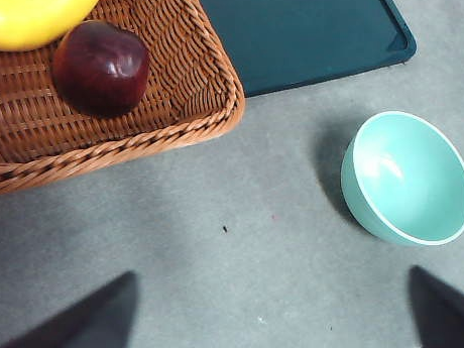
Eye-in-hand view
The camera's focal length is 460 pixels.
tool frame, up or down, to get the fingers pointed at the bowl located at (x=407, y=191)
Down.

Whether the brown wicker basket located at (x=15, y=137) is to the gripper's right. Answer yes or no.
No.

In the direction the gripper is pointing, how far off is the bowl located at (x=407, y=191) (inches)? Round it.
12 inches.

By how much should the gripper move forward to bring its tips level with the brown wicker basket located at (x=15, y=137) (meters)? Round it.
0.19 meters.

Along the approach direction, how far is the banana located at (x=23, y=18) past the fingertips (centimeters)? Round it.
21 centimeters.

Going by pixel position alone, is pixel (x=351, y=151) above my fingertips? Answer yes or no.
Yes.

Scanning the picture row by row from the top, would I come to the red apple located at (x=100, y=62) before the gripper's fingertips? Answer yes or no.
Yes.

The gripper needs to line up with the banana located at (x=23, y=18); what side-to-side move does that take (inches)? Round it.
Left: 6 inches.

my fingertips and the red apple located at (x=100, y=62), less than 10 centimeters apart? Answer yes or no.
No.

